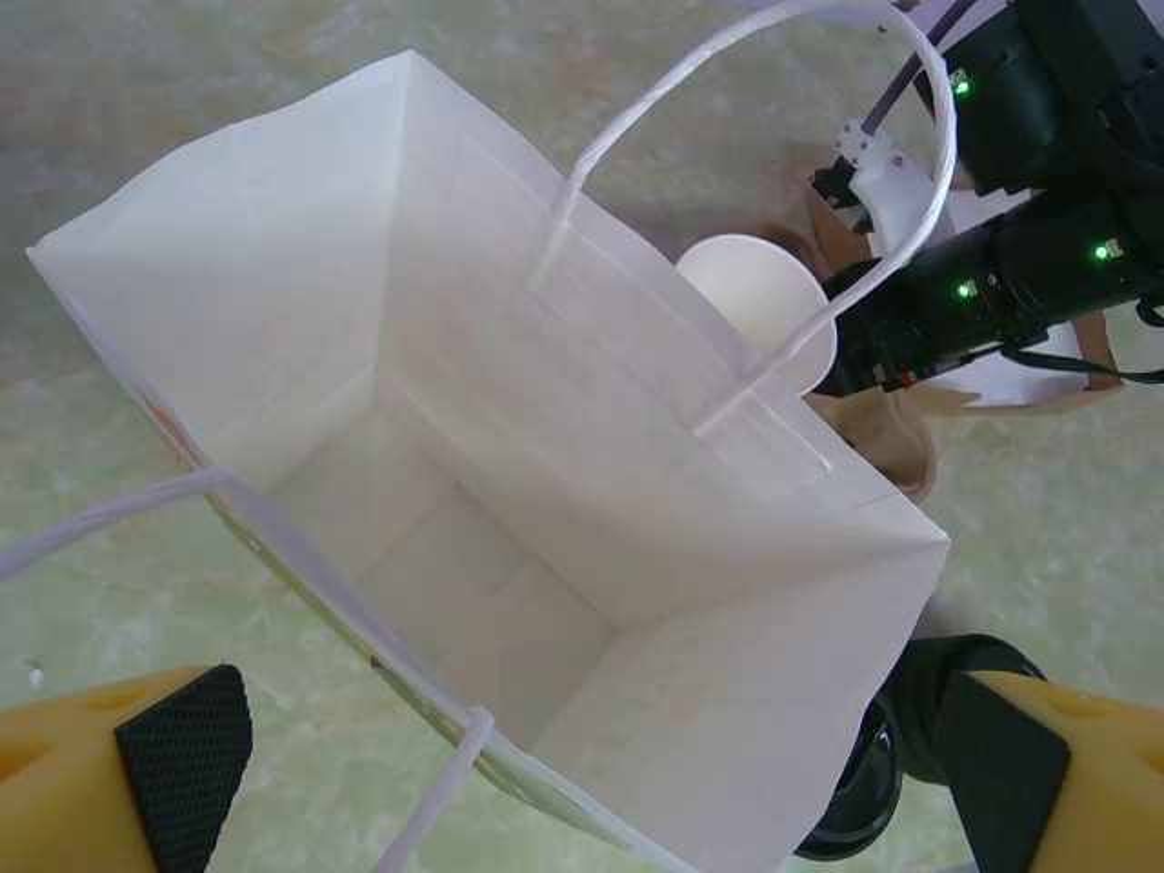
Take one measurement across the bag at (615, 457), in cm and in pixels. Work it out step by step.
True size ≈ 21.9 cm
Edges: (342, 80), (841, 767)
Size in pixels = √((841 − 342)² + (767 − 80)²) = 849 px
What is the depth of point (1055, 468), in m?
0.577
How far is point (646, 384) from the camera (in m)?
0.243
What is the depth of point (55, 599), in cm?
35.9
